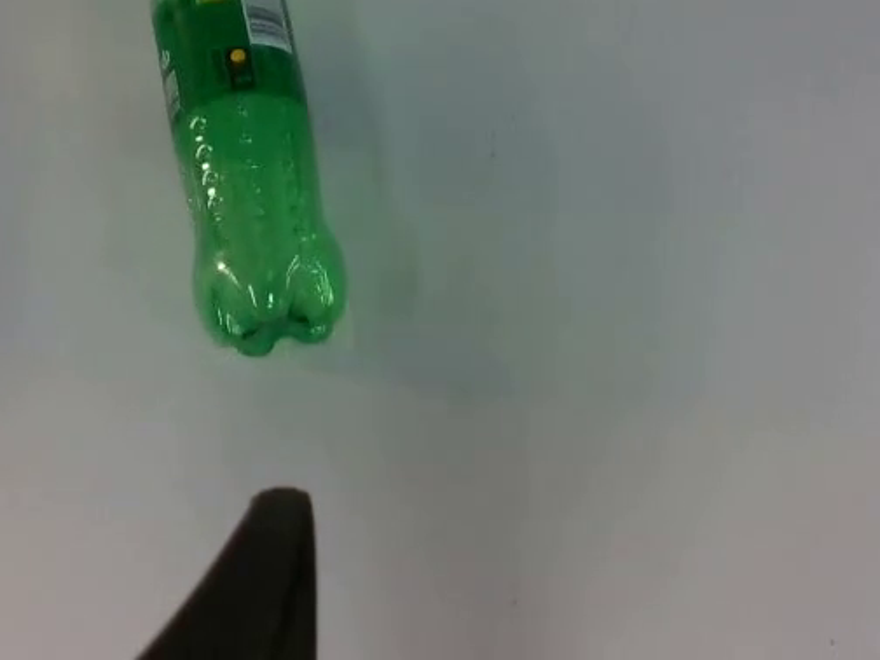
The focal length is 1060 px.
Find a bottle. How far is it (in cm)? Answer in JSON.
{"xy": [268, 271], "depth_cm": 41.7}
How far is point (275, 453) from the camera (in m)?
0.438
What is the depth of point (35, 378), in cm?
44.9
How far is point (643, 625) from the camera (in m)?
0.414
